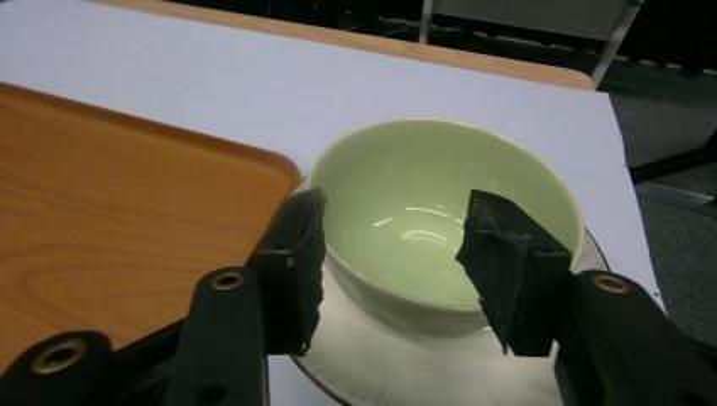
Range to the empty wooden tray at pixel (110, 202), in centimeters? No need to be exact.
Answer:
26 centimeters.
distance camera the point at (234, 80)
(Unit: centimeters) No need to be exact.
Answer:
39 centimeters.
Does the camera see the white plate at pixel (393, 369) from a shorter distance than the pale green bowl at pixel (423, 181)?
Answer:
Yes.
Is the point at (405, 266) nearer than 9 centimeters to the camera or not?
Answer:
No.
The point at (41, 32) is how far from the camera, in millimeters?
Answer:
454 millimeters.
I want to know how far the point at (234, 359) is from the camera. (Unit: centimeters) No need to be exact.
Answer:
5 centimeters.
